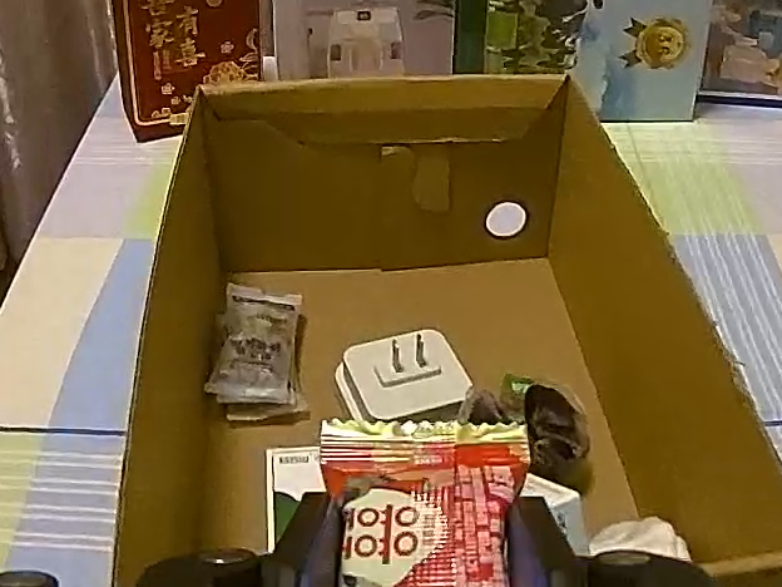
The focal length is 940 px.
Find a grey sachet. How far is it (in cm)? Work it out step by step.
Location: (256, 339)
Edge pixels: (220, 341), (295, 357)
Span in the image = sqrt((295 - 220)**2 + (357 - 341)**2) = 77 px
Real span ~ 4.1 cm
Depth = focal length * real span / span in the image = 940 * 4.1 / 77 = 50.1 cm
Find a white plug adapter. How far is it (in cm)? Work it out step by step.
Location: (406, 379)
Edge pixels: (335, 377), (468, 374)
Span in the image = sqrt((468 - 335)**2 + (377 - 374)**2) = 133 px
Real span ~ 6.8 cm
Depth = focal length * real span / span in the image = 940 * 6.8 / 133 = 48.1 cm
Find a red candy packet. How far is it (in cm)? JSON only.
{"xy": [422, 582], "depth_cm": 14.5}
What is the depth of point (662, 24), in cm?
69.4
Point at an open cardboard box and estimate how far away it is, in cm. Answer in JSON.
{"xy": [585, 195], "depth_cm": 49.8}
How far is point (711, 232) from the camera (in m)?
0.630
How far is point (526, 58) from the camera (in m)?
0.703
